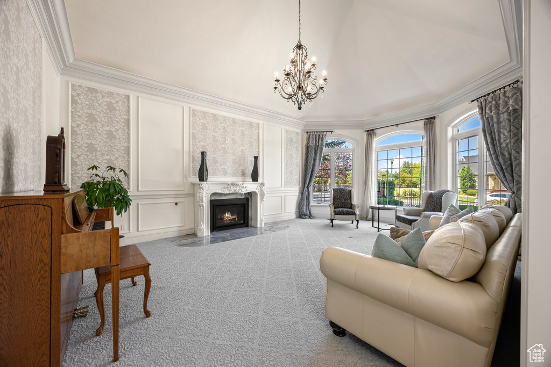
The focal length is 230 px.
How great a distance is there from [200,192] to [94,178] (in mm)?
1660

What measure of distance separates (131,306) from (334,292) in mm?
1796

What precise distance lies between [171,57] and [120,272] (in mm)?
3804

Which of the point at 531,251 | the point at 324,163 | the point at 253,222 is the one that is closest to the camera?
the point at 531,251

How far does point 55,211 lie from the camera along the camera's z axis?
1182 mm

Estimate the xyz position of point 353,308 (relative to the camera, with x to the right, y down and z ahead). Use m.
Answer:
(0.52, 0.83, 1.51)

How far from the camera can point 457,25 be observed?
3.58m

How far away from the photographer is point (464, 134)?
184 inches

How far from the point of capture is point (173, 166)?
441 centimetres

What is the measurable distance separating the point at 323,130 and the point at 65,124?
5.79 m

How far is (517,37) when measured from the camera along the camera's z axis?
2.85 meters

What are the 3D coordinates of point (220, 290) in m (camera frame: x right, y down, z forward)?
(-0.56, 1.11, 2.34)

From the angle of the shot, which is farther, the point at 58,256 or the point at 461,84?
the point at 461,84

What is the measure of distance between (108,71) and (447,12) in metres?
5.39

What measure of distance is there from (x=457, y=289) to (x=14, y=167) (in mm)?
2941

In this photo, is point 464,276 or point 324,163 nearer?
point 464,276

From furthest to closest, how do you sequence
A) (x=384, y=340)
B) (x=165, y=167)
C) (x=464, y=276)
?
(x=165, y=167) → (x=384, y=340) → (x=464, y=276)

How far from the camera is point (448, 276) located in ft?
3.66

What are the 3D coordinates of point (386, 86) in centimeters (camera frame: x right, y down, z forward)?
(271, -237, 555)

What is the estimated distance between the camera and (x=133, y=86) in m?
3.98

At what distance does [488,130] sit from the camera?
3887mm

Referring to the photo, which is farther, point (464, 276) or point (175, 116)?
point (175, 116)

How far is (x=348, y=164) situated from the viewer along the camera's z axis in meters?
6.90
